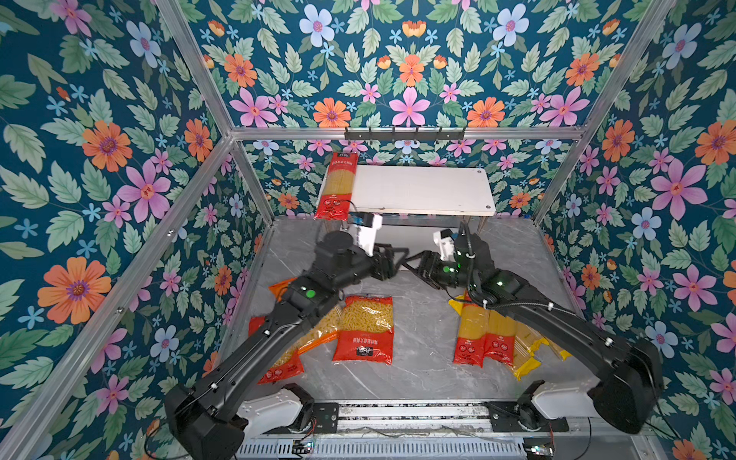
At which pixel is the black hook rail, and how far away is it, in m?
(370, 136), 0.938 m
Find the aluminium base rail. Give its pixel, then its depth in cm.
(380, 416), 77.0 cm
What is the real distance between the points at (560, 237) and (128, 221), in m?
1.354
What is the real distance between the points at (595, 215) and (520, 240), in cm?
27.8
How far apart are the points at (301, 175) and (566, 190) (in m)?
1.029
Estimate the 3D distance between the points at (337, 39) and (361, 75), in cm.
10.6
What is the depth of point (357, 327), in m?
0.879
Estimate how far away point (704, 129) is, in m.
0.604
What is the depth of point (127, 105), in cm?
61.1
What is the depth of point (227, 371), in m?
0.417
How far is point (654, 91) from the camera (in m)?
0.718
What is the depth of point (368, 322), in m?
0.893
